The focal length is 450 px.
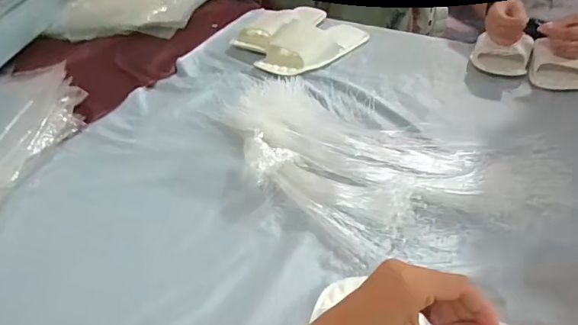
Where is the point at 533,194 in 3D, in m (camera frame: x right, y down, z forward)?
(0.288, 0.038, 0.535)

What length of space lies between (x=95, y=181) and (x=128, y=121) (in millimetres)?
156

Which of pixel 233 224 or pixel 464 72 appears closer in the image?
pixel 233 224

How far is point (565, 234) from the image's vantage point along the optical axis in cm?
50.0

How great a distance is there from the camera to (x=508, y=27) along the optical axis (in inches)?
29.95

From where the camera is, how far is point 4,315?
0.443m

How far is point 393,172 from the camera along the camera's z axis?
555 millimetres

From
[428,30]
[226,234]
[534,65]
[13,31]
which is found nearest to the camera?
[226,234]

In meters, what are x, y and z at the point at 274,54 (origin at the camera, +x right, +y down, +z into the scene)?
(-0.027, -0.203, 0.855)

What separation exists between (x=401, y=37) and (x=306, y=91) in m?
0.312

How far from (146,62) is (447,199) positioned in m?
0.640

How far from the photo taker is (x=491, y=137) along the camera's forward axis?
0.630 meters

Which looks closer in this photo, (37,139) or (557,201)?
(557,201)

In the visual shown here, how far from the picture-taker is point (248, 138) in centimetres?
58.2

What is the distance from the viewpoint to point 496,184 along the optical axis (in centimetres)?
53.7

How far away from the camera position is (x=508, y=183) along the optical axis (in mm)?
538

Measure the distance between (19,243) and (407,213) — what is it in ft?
1.425

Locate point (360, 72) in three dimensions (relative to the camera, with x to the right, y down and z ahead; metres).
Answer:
(0.126, -0.158, 0.802)

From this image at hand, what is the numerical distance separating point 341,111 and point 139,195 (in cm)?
32.0

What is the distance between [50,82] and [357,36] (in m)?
0.569

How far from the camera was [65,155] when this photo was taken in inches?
24.78

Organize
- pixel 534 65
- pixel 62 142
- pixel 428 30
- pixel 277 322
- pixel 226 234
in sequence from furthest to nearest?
1. pixel 428 30
2. pixel 534 65
3. pixel 62 142
4. pixel 226 234
5. pixel 277 322
